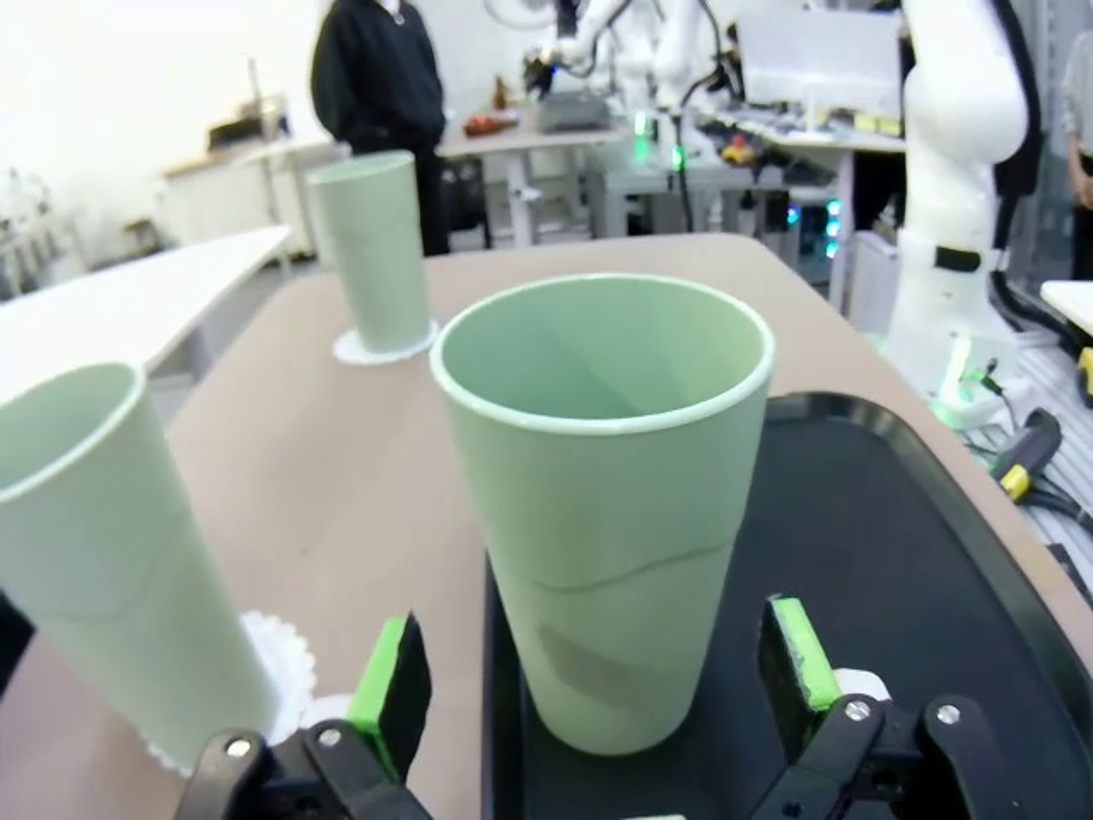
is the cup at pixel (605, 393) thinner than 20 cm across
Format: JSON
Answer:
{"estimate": true}
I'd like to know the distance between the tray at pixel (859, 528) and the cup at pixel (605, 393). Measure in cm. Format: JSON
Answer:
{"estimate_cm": 18.7}
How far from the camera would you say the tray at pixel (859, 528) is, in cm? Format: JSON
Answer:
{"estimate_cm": 30.0}
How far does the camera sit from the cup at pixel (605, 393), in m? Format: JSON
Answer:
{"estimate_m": 0.206}
